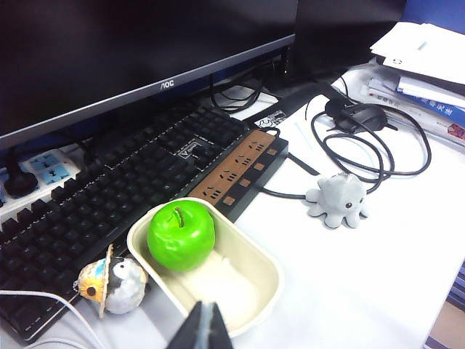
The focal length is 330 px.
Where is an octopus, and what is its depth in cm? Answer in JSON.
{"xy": [338, 200], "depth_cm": 45.6}
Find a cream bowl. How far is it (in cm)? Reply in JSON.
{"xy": [269, 287], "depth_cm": 36.8}
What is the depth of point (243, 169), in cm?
50.5
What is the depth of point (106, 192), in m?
0.44
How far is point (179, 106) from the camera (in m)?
0.60
